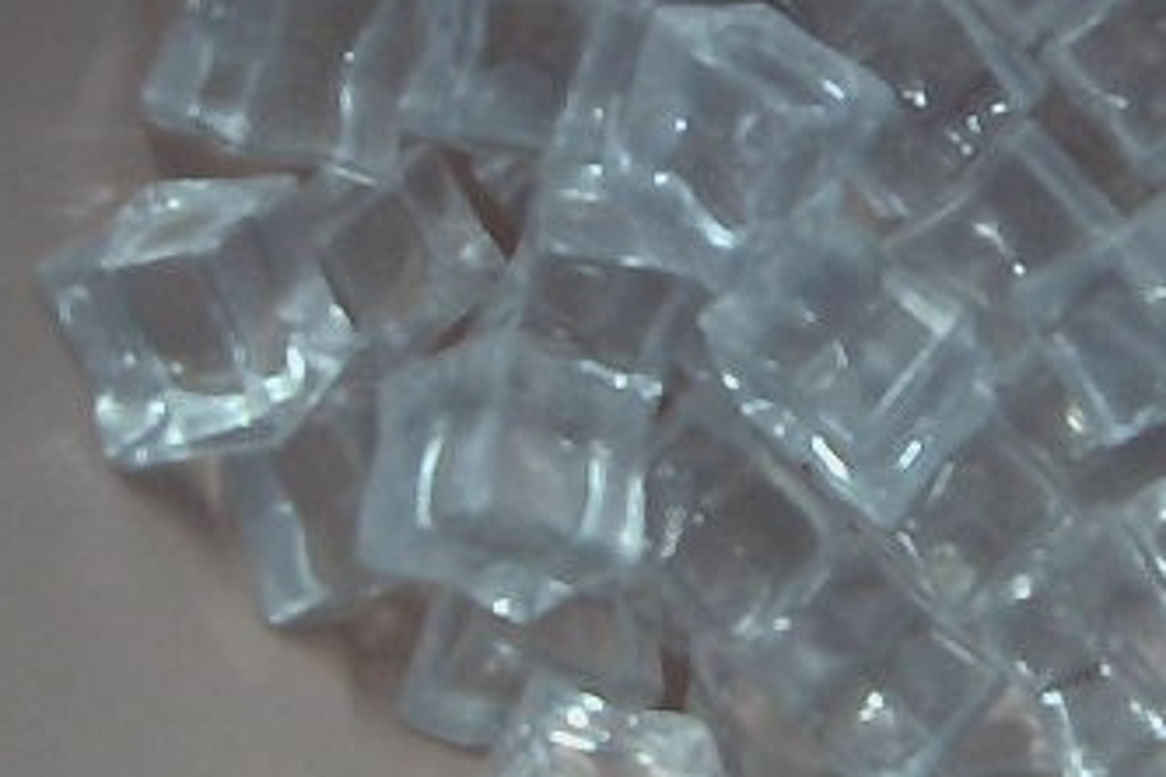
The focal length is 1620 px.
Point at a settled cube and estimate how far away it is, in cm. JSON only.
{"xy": [299, 33], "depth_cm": 17.6}
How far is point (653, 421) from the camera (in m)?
0.175
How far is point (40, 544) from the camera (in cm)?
15.0
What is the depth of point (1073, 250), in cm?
18.9
